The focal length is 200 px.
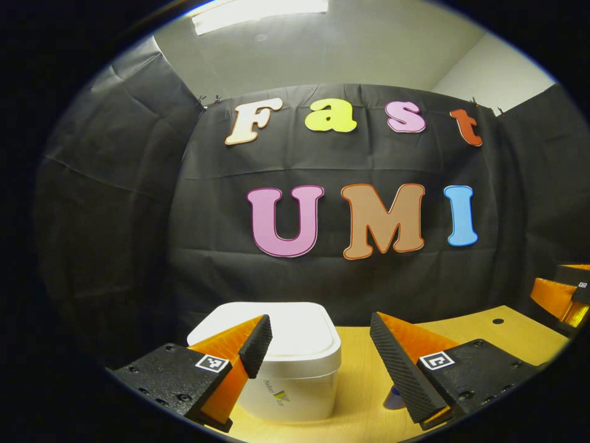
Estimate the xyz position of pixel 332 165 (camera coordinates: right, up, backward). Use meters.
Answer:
(0.135, 0.236, -0.679)

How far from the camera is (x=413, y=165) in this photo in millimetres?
612

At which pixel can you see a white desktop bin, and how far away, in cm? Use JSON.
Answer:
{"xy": [291, 362], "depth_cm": 16.9}

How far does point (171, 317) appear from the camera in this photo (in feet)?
2.259

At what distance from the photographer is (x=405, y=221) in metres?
0.612

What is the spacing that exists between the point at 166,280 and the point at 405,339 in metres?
0.948

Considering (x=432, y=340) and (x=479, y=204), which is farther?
(x=479, y=204)

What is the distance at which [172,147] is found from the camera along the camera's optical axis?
704mm

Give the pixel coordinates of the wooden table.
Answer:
(358, 375)

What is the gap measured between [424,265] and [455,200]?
0.316 metres

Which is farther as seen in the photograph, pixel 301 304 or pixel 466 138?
pixel 466 138

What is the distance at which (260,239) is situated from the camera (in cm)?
70.9

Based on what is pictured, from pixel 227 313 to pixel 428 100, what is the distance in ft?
3.890

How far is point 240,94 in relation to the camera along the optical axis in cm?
95.8

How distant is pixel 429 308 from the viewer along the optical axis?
56.6 centimetres

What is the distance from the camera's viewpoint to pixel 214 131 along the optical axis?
814mm

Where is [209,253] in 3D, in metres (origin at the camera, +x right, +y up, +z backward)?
(-0.358, -0.149, -0.748)

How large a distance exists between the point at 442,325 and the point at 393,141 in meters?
0.825
